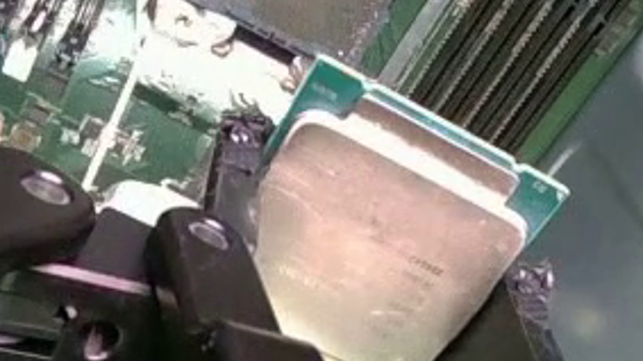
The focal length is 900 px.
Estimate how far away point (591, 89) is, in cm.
26.2
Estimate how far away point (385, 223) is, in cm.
14.4
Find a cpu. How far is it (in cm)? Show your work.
Pixel: (387, 234)
Edge pixels: (259, 178), (483, 302)
Size in the image = √((483 − 259)² + (302 − 178)²) = 256 px
True size ≈ 4.3 cm
Depth = focal length × true size / size in the image = 900 × 4.3 / 256 = 15.1 cm
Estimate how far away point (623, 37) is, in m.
0.25
